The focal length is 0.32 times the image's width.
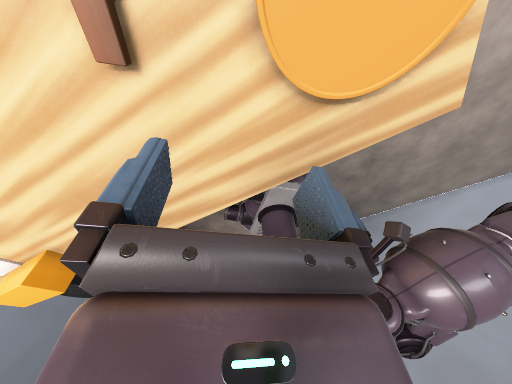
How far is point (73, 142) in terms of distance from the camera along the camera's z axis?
0.867 ft

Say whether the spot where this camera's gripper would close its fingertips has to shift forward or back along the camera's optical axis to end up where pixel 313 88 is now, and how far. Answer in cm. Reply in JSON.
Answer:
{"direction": "forward", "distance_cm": 8.0}

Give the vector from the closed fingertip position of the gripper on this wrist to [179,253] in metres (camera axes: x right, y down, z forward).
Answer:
(-0.014, 0.032, -0.072)

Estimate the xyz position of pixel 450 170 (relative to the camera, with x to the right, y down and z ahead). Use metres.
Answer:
(1.694, -0.187, 1.579)

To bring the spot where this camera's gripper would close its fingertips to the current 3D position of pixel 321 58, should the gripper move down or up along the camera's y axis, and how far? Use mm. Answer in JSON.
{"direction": "up", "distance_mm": 127}

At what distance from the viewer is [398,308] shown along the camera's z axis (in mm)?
242

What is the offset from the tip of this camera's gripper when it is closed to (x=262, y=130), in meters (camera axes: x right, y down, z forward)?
(0.020, -0.077, 0.134)

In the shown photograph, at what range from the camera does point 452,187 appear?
5.744 ft

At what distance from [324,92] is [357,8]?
0.231 ft

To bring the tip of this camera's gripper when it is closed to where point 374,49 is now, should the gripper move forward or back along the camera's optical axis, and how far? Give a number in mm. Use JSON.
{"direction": "forward", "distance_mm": 56}

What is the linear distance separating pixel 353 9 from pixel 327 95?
0.07m

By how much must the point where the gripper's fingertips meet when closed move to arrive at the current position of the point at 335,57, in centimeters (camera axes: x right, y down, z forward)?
(9.4, -12.8, 5.9)

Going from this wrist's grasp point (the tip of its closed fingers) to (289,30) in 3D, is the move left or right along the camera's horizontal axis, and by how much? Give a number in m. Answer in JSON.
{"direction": "right", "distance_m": 0.043}

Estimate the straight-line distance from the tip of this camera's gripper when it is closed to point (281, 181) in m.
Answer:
0.22

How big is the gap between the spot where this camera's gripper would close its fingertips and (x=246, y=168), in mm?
187

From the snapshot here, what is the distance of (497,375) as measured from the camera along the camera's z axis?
112.9cm

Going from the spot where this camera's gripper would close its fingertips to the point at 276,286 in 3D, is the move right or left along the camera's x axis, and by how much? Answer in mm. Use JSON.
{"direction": "right", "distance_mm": 17}

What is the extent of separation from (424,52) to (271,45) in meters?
0.16

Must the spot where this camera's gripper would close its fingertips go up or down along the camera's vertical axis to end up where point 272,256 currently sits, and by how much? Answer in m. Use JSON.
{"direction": "down", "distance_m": 0.036}

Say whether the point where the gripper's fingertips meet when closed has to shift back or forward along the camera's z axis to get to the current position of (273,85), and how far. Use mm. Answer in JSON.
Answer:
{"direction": "forward", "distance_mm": 91}
